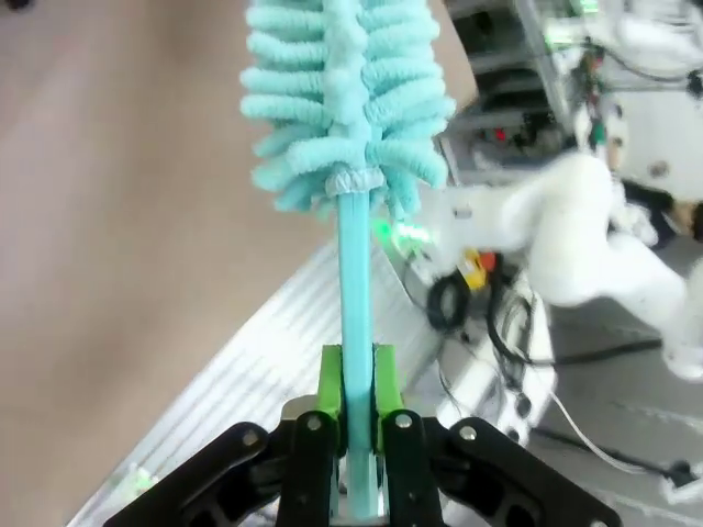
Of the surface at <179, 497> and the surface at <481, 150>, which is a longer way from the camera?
the surface at <481, 150>

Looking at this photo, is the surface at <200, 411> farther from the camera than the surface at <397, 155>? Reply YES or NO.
YES

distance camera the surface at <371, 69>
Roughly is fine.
About 4 inches.

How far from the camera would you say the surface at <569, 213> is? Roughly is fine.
About 21 inches.

